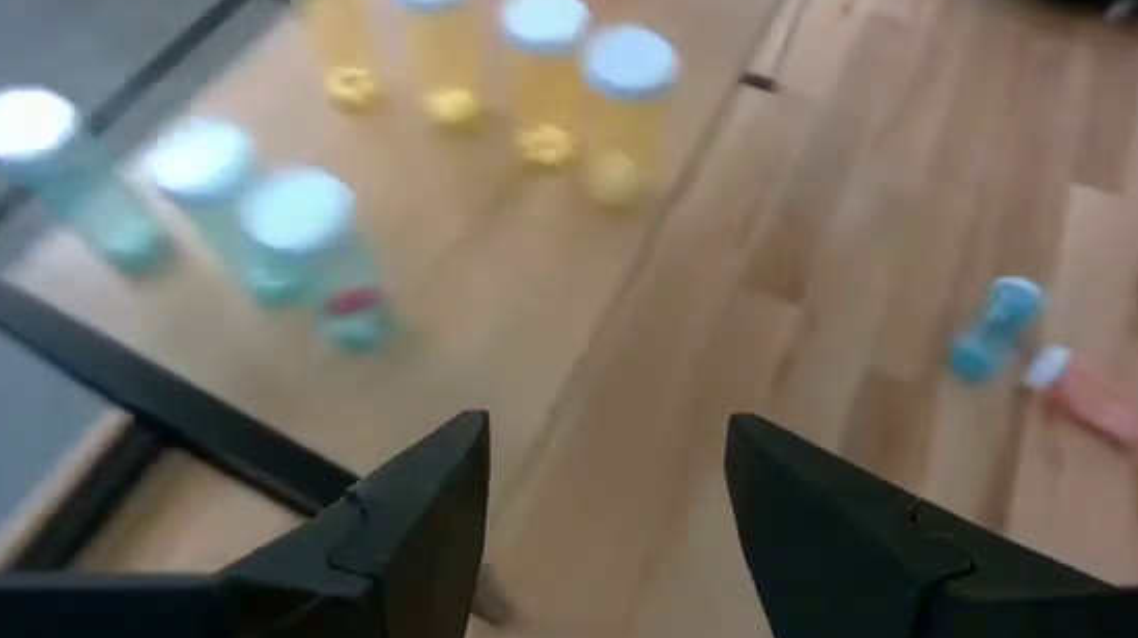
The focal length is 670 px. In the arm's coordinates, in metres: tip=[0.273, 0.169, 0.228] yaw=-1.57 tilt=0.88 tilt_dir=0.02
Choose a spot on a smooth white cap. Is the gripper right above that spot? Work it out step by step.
Smooth white cap: pixel (299, 210)
Going straight down, the gripper lands at: (598, 625)
Offset right in the image ≈ -0.078 m
Offset up in the image ≈ 0.075 m
Image right, in the arm's axes = (cos(yaw), sin(yaw)) = (cos(-1.57), sin(-1.57)) = (0.001, -1.000)
Image up, in the arm's axes = (-sin(yaw), cos(yaw)) = (1.000, 0.001)
Move = offset right · image right + offset up · image up = -0.078 · (0.001, -1.000) + 0.075 · (1.000, 0.001) = (0.075, 0.078) m
Goal = tip + move = (0.273, 0.169) + (0.075, 0.078) = (0.348, 0.247) m
Distance to move = √(0.075² + 0.078²) = 0.108 m
Lined up (within 0.02 m)? 0.108 ≥ 0.02, so no
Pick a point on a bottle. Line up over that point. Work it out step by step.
Bottle: pixel (23, 127)
Going straight down, the gripper lands at: (598, 625)
Offset right in the image ≈ -0.161 m
Offset up in the image ≈ 0.105 m
Image right, in the arm's axes = (cos(yaw), sin(yaw)) = (cos(-1.57), sin(-1.57)) = (0.001, -1.000)
Image up, in the arm's axes = (-sin(yaw), cos(yaw)) = (1.000, 0.001)
Move = offset right · image right + offset up · image up = -0.161 · (0.001, -1.000) + 0.105 · (1.000, 0.001) = (0.105, 0.161) m
Goal = tip + move = (0.273, 0.169) + (0.105, 0.161) = (0.378, 0.330) m
Distance to move = √(0.105² + 0.161²) = 0.192 m
Already lined up (within 0.02 m)? 0.192 ≥ 0.02, so no
